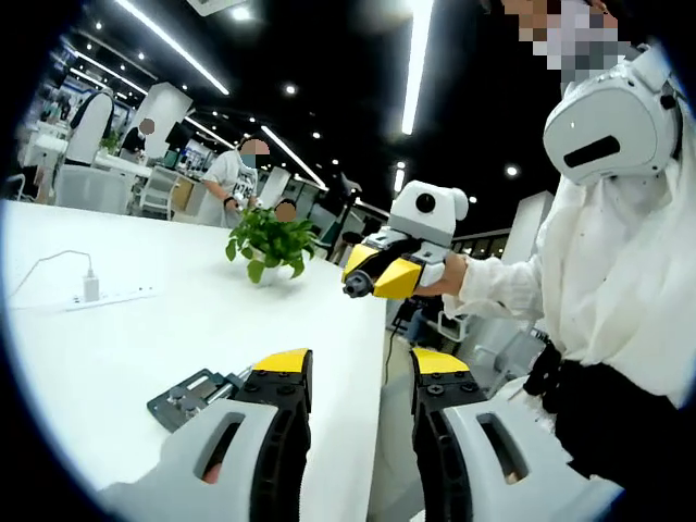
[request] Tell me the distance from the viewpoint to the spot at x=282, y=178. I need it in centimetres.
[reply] Around 541.1 centimetres
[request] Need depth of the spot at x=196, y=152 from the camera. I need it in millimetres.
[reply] Around 4465 millimetres
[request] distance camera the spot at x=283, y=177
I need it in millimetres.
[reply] Around 5417 millimetres
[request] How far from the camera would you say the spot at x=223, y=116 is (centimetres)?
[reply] Around 432.6 centimetres
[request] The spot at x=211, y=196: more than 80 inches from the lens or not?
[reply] Nope
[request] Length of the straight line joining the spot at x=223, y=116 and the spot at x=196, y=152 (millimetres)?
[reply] Around 1159 millimetres
